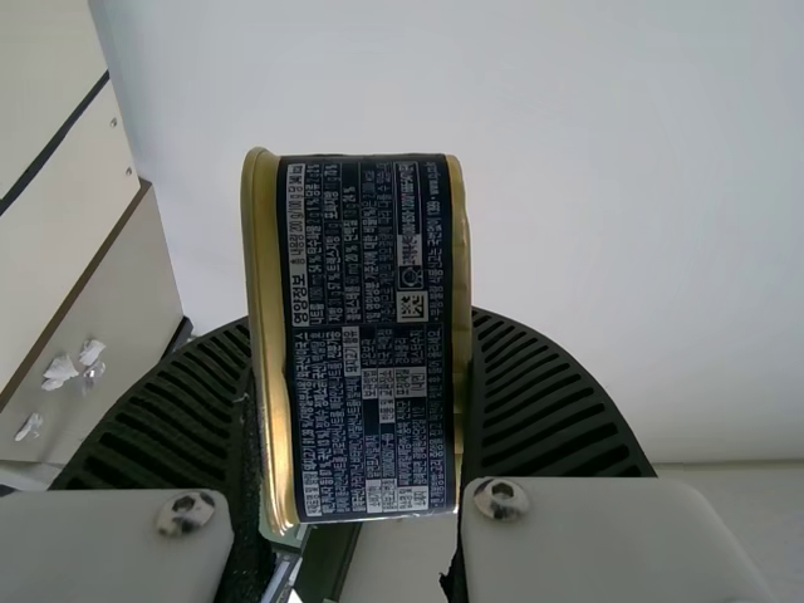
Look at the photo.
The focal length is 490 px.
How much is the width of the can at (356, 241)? 0.046 m
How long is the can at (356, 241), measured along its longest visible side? 0.080 m
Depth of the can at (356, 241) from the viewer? 0.100 m
